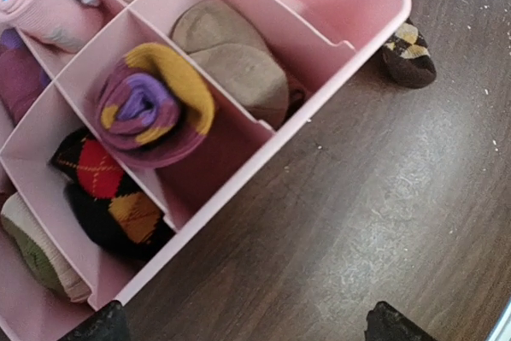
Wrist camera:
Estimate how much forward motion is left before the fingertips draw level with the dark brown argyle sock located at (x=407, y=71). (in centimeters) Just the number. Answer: 12.9
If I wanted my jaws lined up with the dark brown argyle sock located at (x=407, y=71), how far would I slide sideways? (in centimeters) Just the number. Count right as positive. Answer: 11.5
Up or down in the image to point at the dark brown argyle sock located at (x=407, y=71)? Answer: up
